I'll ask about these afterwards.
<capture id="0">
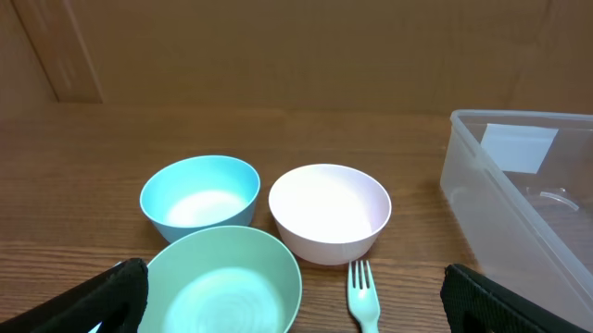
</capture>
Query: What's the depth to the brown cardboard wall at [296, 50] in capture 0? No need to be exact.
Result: That's 54 cm.
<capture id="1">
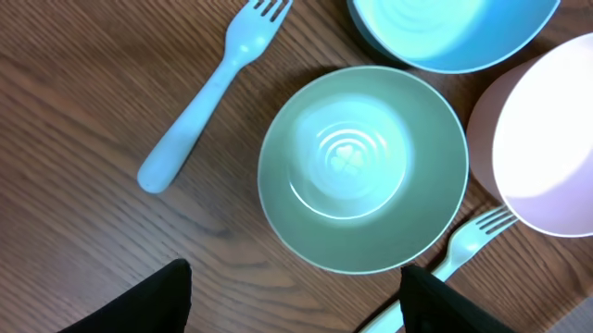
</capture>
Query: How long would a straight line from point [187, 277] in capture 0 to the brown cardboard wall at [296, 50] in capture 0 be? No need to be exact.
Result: Close to 42 cm.
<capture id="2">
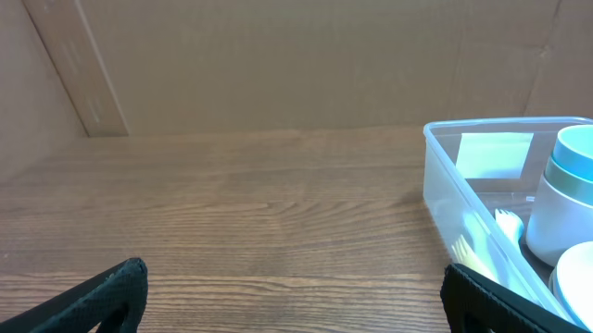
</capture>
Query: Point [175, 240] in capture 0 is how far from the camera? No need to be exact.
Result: The depth is 27 cm.
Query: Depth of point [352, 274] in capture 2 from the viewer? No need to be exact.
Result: Roughly 30 cm.
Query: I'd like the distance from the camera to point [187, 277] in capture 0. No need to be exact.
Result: About 26 cm from the camera.
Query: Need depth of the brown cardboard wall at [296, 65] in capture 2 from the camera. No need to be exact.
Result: Depth: 55 cm.
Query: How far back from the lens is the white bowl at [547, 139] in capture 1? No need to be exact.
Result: About 22 cm.
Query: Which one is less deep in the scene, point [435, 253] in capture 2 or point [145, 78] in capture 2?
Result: The nearer one is point [435, 253] in capture 2.
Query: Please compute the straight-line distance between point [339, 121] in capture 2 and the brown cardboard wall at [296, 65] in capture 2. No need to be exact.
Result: I'd say 14 cm.
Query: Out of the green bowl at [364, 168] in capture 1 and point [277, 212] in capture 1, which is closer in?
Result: Point [277, 212] in capture 1, by the look of it.
